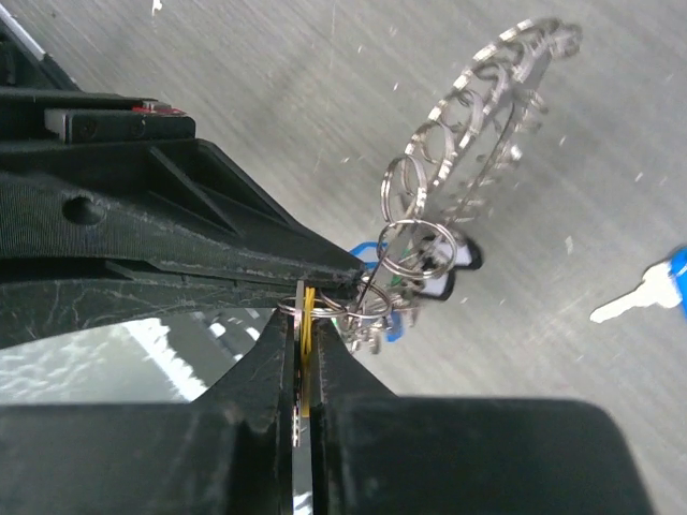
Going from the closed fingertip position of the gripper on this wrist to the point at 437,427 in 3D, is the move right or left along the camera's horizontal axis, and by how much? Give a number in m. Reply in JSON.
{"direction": "right", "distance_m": 0.019}

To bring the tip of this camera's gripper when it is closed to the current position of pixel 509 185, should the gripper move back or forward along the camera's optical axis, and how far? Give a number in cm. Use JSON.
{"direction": "forward", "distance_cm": 13.9}

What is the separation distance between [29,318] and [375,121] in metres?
0.240

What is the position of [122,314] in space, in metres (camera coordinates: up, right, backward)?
(-0.016, -0.062, -0.127)

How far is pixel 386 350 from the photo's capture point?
33.2 cm

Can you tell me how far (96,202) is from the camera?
0.368 ft

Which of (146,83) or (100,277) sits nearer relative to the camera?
(100,277)

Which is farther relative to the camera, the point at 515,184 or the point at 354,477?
the point at 515,184

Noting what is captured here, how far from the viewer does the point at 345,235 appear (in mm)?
327

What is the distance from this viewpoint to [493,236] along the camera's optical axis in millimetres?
296

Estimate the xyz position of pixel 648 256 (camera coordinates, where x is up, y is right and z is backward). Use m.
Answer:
(0.000, 0.173, -0.272)

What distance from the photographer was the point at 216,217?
0.139 m

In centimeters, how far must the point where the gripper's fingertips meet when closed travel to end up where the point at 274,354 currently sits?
4.8

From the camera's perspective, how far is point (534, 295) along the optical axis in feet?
0.969

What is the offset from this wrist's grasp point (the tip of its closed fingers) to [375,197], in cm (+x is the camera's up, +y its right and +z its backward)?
(6.0, 3.3, -16.7)

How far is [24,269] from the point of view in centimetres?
11.4

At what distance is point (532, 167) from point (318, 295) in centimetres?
19.9

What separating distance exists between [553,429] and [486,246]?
275mm

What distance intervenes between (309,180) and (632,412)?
251 millimetres

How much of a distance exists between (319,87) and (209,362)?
0.234m

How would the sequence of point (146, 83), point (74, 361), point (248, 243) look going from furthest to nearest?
1. point (74, 361)
2. point (146, 83)
3. point (248, 243)

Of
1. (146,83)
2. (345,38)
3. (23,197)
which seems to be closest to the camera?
(23,197)

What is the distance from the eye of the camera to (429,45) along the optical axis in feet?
0.942

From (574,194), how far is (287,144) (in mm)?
187

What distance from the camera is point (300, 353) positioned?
103 mm

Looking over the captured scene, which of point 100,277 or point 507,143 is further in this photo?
point 507,143

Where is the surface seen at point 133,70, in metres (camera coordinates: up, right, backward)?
(0.148, -0.166, -0.356)
